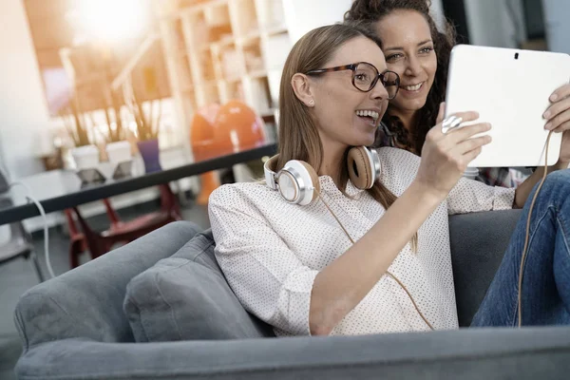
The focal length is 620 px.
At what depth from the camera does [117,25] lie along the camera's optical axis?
689cm

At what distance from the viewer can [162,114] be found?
268 inches

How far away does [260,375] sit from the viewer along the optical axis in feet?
2.30

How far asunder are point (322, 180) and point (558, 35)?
583 cm

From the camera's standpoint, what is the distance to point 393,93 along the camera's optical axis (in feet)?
4.86

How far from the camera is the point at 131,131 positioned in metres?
2.88

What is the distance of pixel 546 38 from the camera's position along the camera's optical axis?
6.46m

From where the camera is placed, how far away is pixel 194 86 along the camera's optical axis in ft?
22.7

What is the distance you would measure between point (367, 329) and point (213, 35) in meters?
5.71

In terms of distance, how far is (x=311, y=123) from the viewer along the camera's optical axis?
1347mm

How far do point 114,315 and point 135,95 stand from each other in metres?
1.76

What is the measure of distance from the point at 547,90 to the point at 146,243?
2.76 ft

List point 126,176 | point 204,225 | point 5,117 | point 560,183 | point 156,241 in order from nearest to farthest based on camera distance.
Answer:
point 560,183
point 156,241
point 126,176
point 204,225
point 5,117

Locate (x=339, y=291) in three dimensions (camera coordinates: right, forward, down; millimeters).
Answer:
(86, 973, 159)

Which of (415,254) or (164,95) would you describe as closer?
(415,254)

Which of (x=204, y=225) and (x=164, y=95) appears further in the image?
(x=164, y=95)

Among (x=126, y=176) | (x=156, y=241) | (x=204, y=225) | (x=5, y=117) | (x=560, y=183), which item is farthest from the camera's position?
(x=5, y=117)

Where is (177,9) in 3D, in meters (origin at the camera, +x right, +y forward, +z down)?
(-1.18, 6.80, -1.98)

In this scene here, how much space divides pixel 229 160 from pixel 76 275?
1716mm

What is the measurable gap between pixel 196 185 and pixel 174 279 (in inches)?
234

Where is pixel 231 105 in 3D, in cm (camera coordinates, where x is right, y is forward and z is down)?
(-27, 313, -43)

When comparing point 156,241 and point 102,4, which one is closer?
point 156,241

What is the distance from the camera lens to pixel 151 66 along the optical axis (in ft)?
22.9
